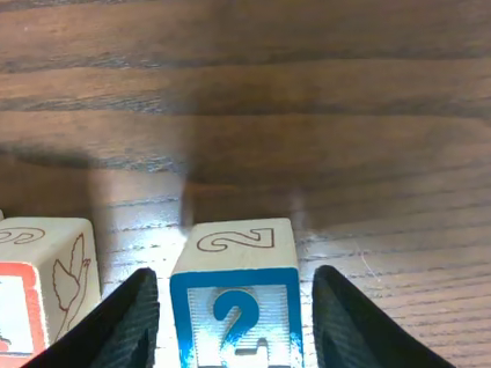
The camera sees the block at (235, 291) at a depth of 84 millimetres.
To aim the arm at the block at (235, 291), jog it 1 millimetre right and 9 millimetres up.
